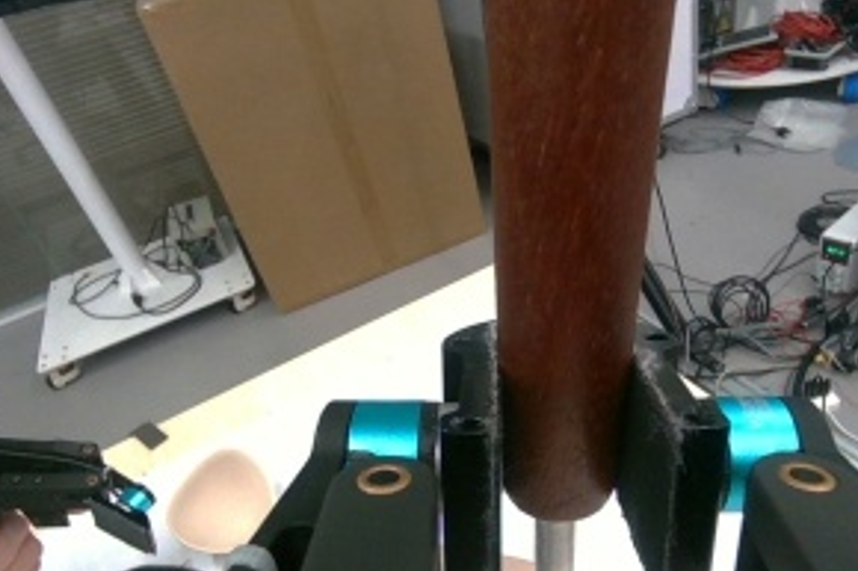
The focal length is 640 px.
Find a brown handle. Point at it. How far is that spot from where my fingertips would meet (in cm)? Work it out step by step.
Where the fingertips would meet: at (540, 399), depth ≈ 11.2 cm
Brown handle: at (578, 48), depth ≈ 6.7 cm
Ahead = object depth - fingertip depth = 6.7 - 11.2 = -4.5 cm
Right of the fingertips ≈ 0.0 cm
Down from the fingertips ≈ -4.0 cm
Distance = √(ahead² + right² + down²) = √((-4.5)² + 0.0² + (-4.0)²) = 6.0 cm
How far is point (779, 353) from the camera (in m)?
1.467
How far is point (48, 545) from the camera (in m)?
0.547
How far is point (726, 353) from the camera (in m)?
1.514
